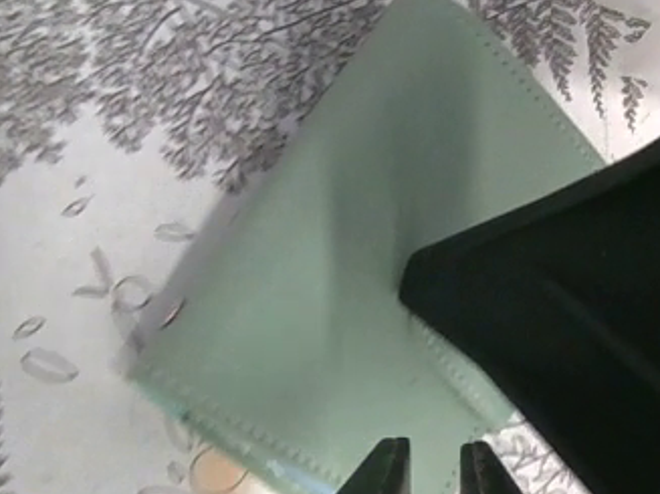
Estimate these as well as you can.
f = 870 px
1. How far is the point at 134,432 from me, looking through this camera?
17.8 cm
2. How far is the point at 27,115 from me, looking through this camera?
17.1 cm
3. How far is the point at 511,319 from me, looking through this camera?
16.1 cm
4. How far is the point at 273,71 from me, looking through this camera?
19.3 cm
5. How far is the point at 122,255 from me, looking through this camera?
17.8 cm
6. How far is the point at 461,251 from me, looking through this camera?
17.0 cm
